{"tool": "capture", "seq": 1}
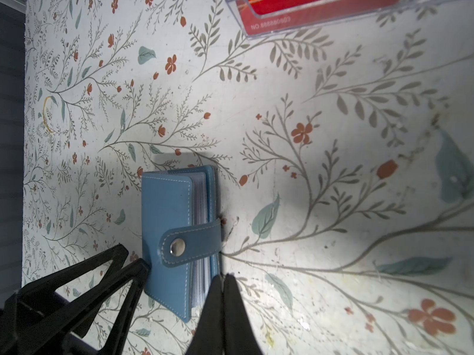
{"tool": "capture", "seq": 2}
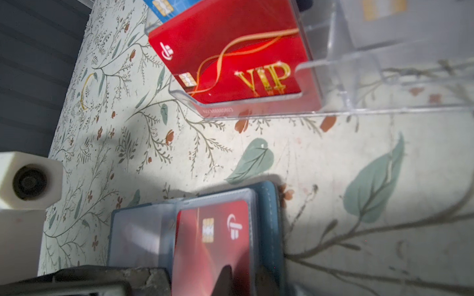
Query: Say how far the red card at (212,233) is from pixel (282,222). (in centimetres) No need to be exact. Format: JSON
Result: {"estimate_cm": 3}
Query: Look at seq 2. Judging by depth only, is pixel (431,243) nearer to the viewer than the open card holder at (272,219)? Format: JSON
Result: {"estimate": true}
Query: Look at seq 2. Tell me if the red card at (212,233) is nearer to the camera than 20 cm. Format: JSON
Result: {"estimate": true}
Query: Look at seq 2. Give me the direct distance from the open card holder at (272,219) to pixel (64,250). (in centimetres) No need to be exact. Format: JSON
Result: {"estimate_cm": 31}
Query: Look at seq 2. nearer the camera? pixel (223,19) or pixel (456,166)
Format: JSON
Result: {"estimate": "pixel (456,166)"}
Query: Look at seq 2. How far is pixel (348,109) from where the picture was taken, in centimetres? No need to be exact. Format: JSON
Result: {"estimate_cm": 9}
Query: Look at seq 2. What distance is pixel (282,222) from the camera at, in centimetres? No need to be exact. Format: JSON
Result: {"estimate_cm": 10}
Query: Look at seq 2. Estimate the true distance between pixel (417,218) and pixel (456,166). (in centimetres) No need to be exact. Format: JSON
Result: {"estimate_cm": 2}
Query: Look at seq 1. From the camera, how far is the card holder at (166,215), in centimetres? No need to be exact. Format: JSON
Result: {"estimate_cm": 16}
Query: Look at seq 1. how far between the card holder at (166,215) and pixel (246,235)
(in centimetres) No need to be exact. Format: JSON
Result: {"estimate_cm": 6}
